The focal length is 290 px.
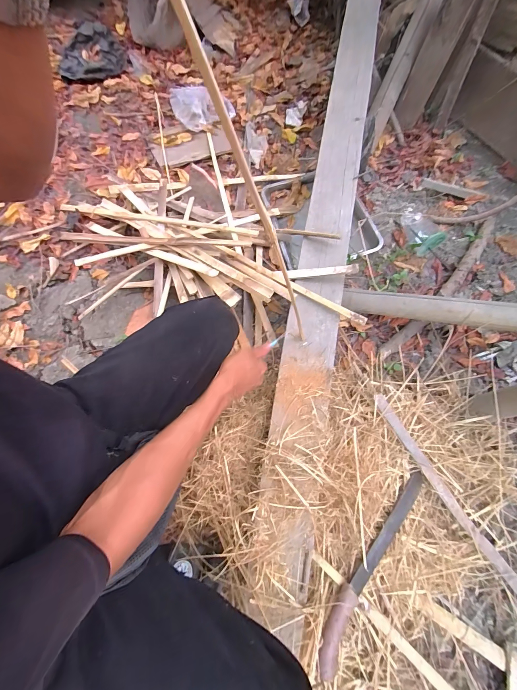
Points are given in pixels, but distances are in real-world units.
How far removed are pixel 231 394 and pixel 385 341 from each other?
1.886ft

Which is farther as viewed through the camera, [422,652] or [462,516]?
[462,516]

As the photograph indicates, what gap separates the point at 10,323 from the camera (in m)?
0.841

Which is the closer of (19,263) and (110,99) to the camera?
(19,263)

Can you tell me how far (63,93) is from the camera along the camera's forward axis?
1.164 meters

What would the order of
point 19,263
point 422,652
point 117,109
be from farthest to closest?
point 117,109 > point 19,263 > point 422,652

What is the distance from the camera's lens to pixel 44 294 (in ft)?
2.875

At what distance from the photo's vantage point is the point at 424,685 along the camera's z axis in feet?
1.749

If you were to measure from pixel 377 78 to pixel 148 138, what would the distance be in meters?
0.873

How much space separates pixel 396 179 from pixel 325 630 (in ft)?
4.108

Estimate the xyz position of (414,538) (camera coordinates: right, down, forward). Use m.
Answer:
(0.326, 0.405, 0.603)

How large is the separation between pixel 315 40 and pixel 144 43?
809mm

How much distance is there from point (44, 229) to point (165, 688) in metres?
1.140

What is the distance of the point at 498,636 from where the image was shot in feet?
1.897

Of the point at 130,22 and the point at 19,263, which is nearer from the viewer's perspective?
the point at 19,263

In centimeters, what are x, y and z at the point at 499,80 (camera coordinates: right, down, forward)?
(78.3, -85.9, 93.7)

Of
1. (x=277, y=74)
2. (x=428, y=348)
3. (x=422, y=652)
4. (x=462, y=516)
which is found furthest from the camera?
(x=277, y=74)

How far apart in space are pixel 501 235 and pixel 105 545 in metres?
1.198

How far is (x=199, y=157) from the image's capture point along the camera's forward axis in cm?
109.7

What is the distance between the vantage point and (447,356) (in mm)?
783

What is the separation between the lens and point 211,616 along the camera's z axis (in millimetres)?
362

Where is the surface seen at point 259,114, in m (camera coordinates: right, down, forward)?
(0.004, -0.949, 1.185)

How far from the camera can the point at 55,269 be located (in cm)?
89.4
